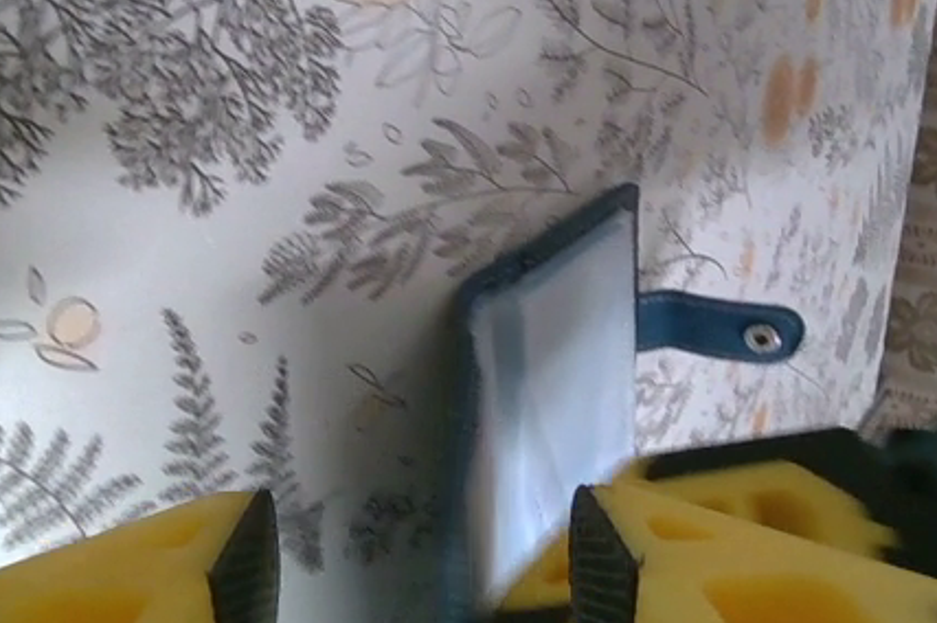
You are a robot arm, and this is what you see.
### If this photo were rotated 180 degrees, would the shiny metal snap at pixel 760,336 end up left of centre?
yes

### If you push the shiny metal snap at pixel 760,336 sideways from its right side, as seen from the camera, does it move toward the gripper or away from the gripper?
toward the gripper

